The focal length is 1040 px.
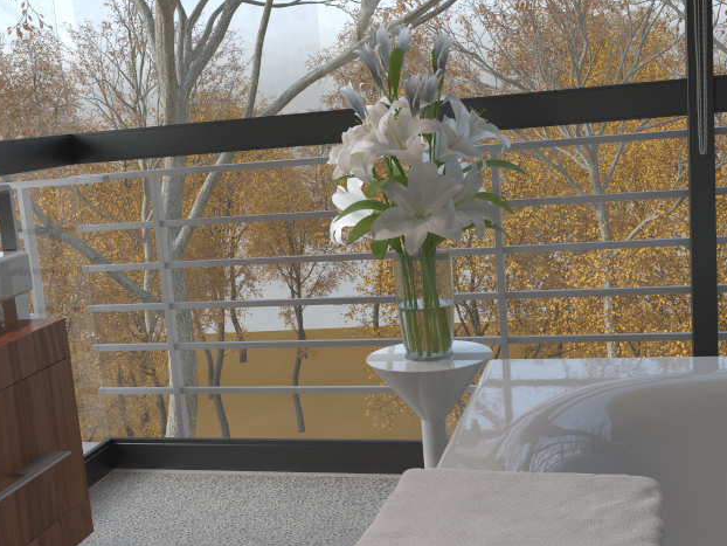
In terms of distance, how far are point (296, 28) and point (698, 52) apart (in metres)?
2.81

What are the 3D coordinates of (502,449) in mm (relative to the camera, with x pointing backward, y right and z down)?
(-1752, 232, 297)

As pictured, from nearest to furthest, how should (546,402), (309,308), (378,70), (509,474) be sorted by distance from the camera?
1. (509,474)
2. (546,402)
3. (378,70)
4. (309,308)

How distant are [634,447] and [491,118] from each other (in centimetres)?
114

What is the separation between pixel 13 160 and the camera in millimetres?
2842

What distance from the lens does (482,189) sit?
8.51 ft

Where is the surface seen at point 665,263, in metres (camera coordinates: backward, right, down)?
(-31.73, 9.06, -0.27)

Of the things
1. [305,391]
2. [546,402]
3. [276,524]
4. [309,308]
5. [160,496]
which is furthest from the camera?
[305,391]

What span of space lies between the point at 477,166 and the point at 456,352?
0.45 meters

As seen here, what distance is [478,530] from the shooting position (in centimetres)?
113

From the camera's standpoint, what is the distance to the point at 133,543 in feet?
8.91

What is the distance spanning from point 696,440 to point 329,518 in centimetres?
111

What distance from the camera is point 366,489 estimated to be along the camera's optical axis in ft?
9.80

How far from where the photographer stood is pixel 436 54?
2.36 meters

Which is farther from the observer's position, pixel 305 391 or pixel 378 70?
pixel 305 391

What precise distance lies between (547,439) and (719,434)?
16.1 inches

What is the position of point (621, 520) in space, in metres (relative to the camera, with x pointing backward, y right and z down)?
(-1.12, 0.28, 0.27)

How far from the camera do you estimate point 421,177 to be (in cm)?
233

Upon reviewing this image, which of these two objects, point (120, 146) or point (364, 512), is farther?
point (120, 146)

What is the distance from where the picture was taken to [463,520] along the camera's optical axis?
45.6 inches

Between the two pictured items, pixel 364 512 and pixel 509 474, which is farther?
pixel 364 512

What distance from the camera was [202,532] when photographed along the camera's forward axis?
2.76 metres

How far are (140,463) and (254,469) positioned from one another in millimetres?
390
